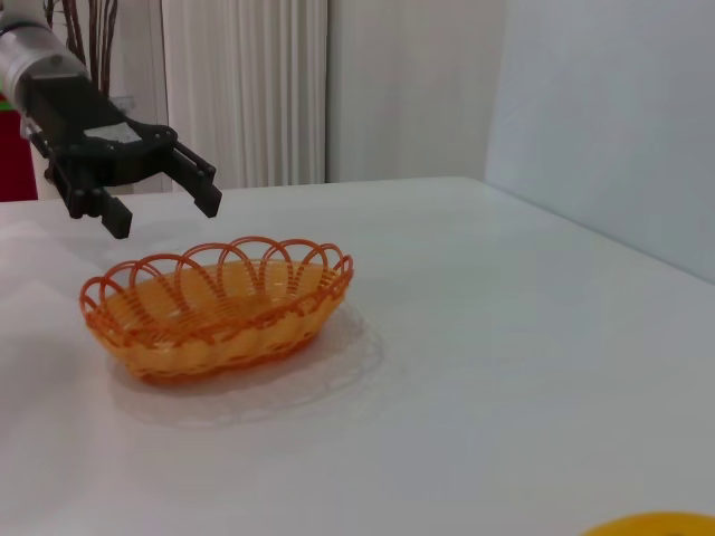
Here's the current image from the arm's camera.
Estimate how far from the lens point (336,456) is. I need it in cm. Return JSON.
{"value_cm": 33.4}
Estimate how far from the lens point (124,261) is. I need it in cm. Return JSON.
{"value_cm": 56.3}
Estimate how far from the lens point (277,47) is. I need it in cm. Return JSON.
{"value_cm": 181.1}
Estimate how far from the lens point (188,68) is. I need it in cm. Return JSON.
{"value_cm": 174.1}
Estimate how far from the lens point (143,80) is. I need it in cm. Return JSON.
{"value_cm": 190.2}
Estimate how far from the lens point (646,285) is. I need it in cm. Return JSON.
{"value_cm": 56.9}
